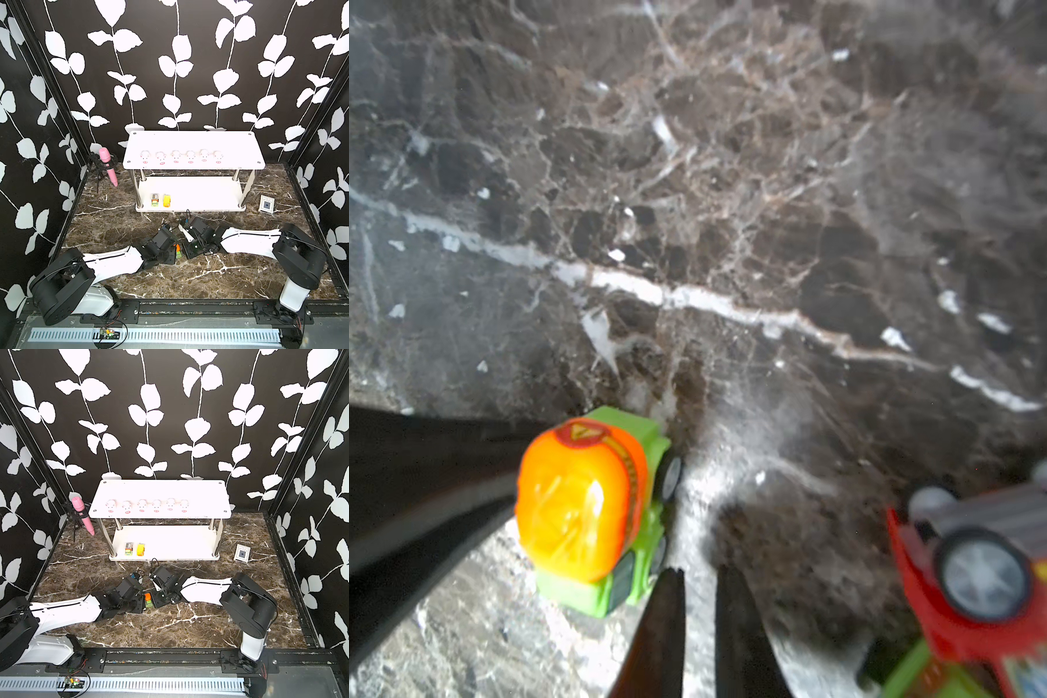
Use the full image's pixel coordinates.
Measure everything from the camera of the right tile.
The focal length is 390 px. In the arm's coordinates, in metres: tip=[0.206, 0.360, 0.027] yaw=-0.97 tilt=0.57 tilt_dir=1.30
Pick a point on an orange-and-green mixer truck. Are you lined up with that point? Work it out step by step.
Orange-and-green mixer truck: pixel (583, 513)
Where the gripper would land: (696, 581)
Error right in the picture ≈ -0.015 m
Error up in the picture ≈ 0.022 m
Picture right, in the arm's axes = (cos(yaw), sin(yaw)) = (cos(-0.97), sin(-0.97)) = (0.565, -0.825)
Picture up, in the arm's axes = (-sin(yaw), cos(yaw)) = (0.825, 0.565)
Move = error right × picture right + error up × picture up = -0.015 × (0.565, -0.825) + 0.022 × (0.825, 0.565) = (0.010, 0.025) m
Target = tip + move = (0.206, 0.360) + (0.010, 0.025) = (0.216, 0.385) m
Length of the move = √(0.010² + 0.025²) = 0.027 m
Lined up (within 0.02 m)? 0.027 ≥ 0.02, so no
